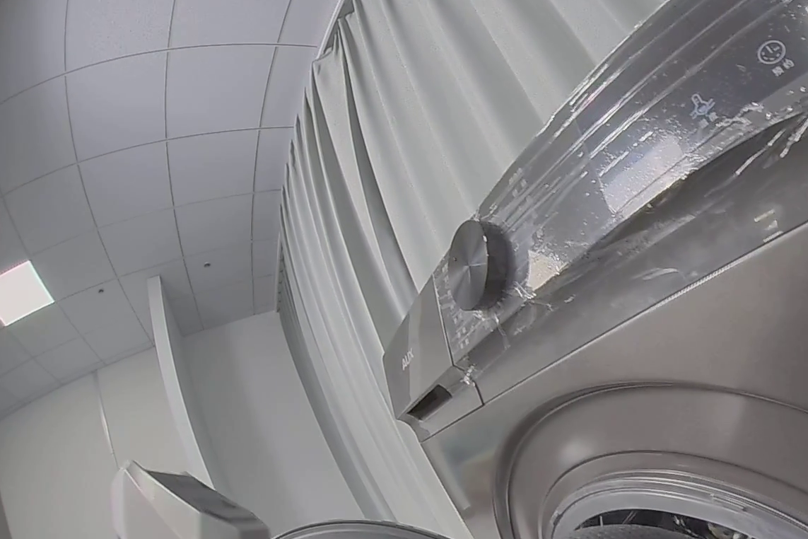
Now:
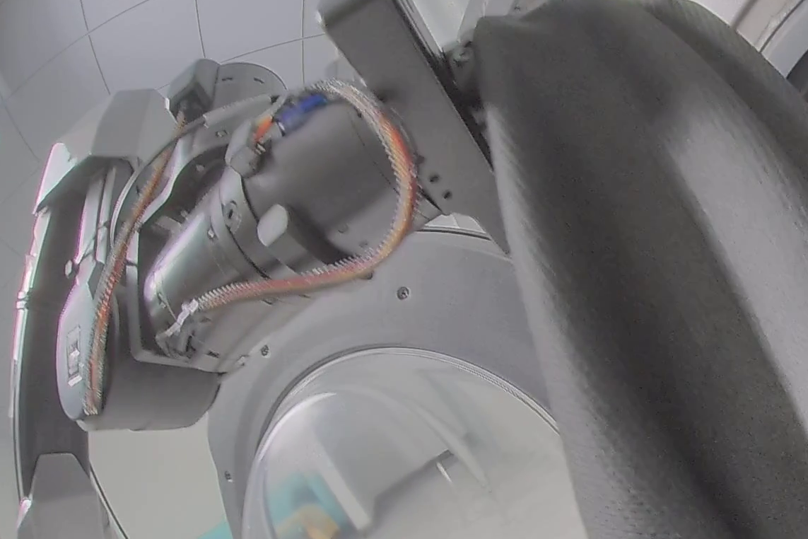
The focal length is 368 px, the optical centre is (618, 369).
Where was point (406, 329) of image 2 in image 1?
out of view
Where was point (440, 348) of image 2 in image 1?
out of view
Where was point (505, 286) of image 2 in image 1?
out of view
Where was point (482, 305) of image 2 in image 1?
out of view
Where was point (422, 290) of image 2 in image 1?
out of view
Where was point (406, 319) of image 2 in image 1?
out of view
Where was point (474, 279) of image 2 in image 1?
out of view
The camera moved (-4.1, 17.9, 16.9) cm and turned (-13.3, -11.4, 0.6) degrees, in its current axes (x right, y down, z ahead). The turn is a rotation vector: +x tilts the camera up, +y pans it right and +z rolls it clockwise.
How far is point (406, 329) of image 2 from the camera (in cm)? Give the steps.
In image 1: out of view, so can't triangulate
Depth by eye ≈ 22.8 cm
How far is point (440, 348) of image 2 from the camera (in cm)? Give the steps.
In image 1: out of view, so can't triangulate
Depth by eye ≈ 23.4 cm
